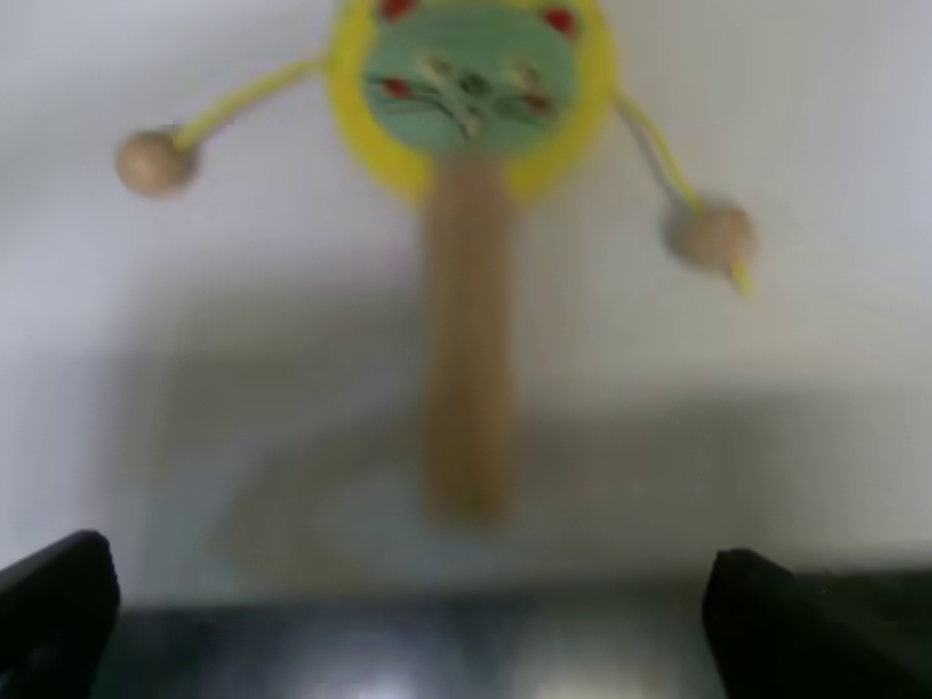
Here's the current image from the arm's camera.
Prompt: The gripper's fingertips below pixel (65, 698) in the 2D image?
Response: No.

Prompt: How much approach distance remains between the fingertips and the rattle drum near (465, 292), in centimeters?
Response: 3.5 cm more.

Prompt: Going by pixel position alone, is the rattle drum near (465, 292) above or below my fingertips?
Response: The rattle drum near (465, 292) appears above the fingertips in the picture.

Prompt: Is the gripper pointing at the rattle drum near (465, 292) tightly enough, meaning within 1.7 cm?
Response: No

